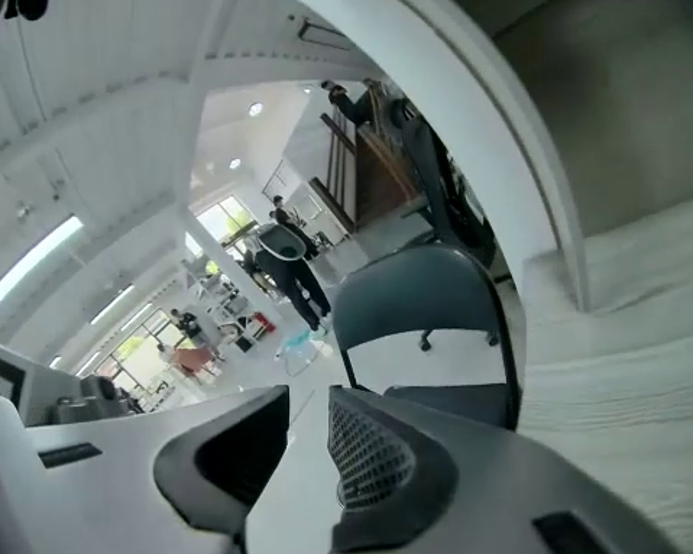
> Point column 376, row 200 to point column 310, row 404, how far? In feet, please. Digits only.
10.7
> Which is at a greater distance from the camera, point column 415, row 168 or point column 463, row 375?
point column 463, row 375
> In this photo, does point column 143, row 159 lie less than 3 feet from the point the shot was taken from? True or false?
false
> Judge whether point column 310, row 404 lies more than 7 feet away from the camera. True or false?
false
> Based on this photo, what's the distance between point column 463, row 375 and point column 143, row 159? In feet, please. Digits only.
10.6
